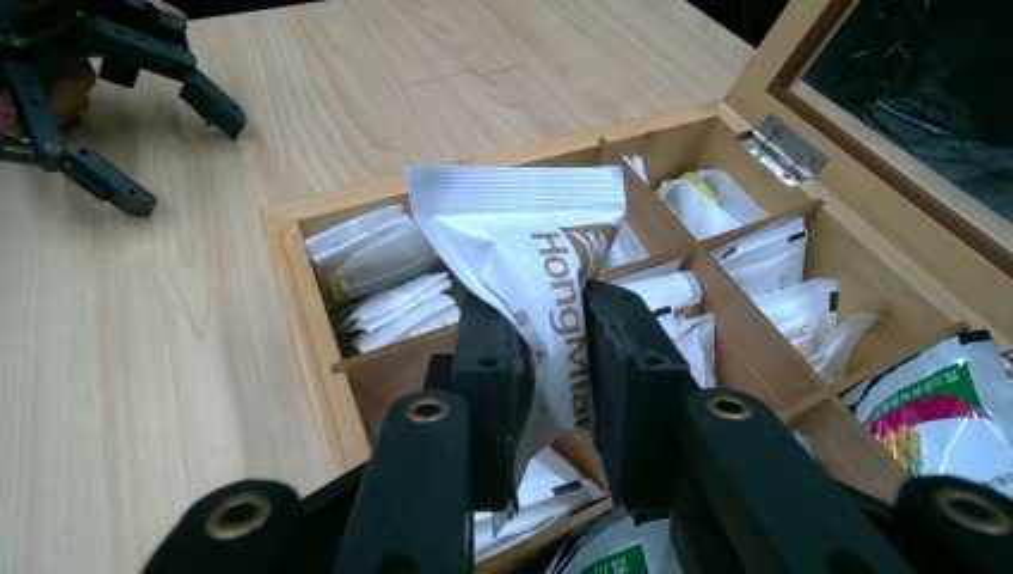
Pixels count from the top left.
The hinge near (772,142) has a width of 0.018 meters.
